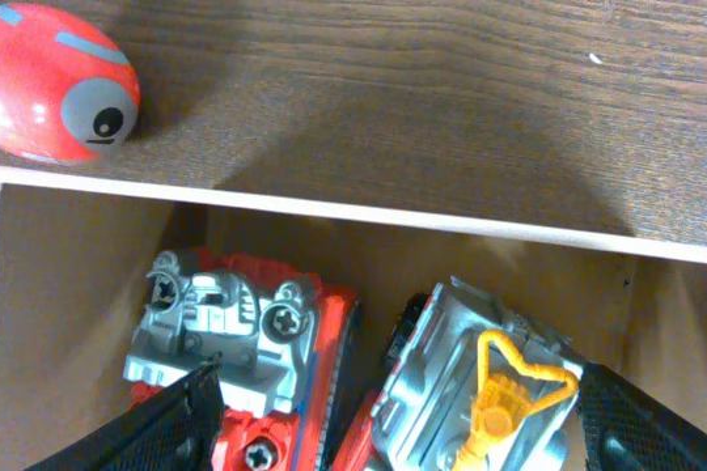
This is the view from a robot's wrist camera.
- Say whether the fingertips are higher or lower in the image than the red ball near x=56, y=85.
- Lower.
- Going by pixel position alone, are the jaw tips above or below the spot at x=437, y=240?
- Below.
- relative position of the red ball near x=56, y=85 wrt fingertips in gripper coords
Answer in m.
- 0.124 metres left, 0.057 metres up, 0.092 metres forward.
